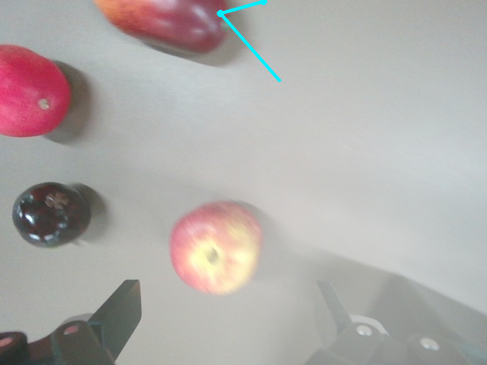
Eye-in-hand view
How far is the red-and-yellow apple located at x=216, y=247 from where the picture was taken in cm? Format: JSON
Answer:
{"answer_cm": 21.6}
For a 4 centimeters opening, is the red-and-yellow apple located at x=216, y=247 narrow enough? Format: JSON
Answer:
{"answer": false}
